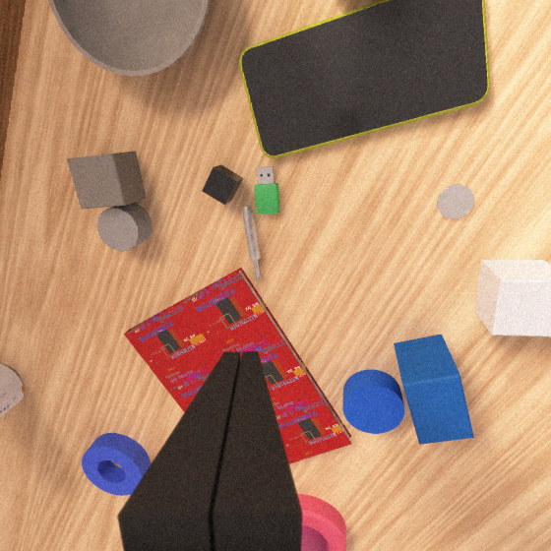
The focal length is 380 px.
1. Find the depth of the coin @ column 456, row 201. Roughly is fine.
259 mm
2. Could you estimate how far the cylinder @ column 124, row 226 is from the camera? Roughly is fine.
287 mm
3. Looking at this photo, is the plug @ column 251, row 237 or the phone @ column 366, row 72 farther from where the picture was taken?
the plug
